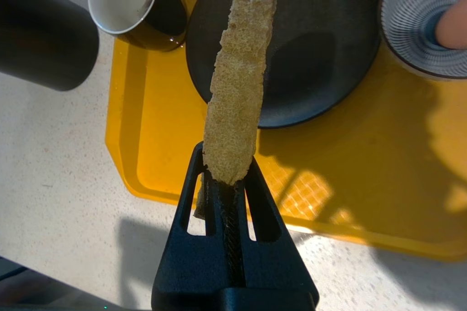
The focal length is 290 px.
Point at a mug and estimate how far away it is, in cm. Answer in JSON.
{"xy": [146, 22], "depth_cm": 28.8}
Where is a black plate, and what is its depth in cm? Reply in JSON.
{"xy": [323, 46], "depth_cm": 29.9}
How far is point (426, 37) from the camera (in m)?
0.257
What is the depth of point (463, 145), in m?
0.263
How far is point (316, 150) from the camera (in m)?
0.312
